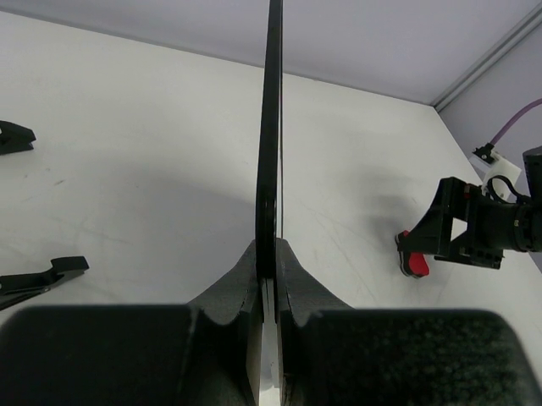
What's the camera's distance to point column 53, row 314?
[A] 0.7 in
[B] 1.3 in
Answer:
B
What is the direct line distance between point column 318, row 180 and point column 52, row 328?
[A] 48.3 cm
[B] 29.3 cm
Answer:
A
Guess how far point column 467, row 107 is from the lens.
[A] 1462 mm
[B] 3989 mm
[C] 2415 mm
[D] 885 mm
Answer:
D
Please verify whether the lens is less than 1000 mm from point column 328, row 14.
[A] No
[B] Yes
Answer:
B
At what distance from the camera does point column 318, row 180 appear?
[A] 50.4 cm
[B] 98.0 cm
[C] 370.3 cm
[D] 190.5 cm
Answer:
A
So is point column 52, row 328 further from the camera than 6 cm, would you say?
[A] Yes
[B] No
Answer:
B
